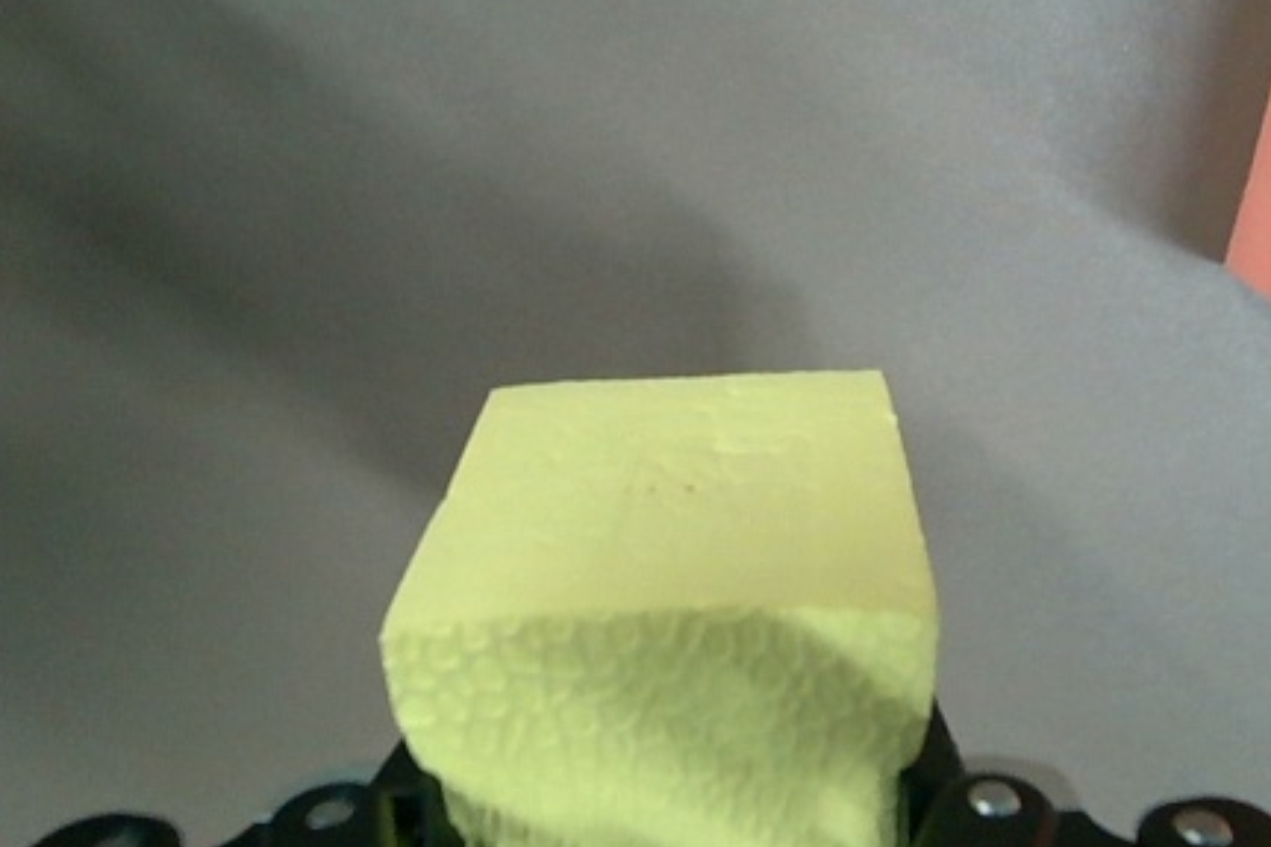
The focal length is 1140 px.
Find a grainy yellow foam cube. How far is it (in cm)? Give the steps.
Position in the image: (657, 642)
Opposite edges: (386, 676), (934, 676)
Size in pixels = 934 - 386 = 548 px
True size ~ 5.6 cm
Depth = focal length * true size / size in pixels = 1140 * 5.6 / 548 = 11.6 cm
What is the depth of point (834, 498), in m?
0.130
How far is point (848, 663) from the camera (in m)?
0.115
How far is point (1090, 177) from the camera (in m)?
0.213
